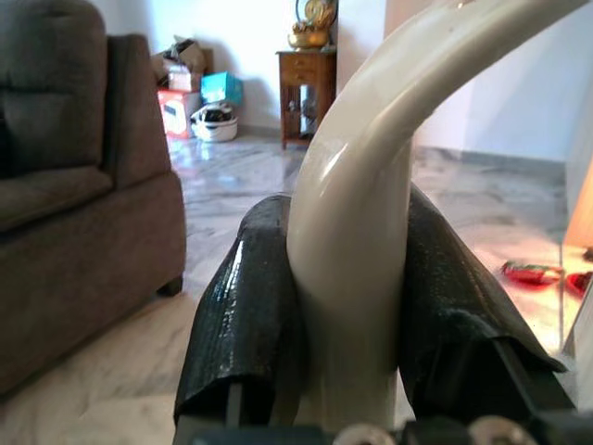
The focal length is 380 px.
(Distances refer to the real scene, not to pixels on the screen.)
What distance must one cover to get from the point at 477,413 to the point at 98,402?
1082 mm

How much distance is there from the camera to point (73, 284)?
90.7cm

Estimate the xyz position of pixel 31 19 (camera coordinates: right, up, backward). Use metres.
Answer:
(-0.585, 0.438, -0.837)

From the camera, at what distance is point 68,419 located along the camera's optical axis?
894 millimetres

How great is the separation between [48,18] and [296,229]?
103.9cm

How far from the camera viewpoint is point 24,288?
2.719 feet

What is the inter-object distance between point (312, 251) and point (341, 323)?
1.4cm

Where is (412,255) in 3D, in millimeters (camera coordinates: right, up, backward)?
(21, -7, -66)

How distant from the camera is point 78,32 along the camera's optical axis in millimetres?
846

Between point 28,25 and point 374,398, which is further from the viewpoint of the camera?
point 28,25

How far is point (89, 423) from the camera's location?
0.88 meters

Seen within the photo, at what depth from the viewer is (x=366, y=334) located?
0.07 meters

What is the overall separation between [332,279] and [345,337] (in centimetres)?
1.3

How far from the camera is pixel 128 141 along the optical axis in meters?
0.95

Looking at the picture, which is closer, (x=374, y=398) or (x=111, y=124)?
(x=374, y=398)

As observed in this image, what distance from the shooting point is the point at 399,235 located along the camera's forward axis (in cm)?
6.2

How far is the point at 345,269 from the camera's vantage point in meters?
0.06

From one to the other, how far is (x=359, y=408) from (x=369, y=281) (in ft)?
0.10

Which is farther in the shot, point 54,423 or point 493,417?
point 54,423

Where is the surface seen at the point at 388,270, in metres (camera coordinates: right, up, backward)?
(0.015, -0.009, -0.062)

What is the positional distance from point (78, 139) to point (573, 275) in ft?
5.09
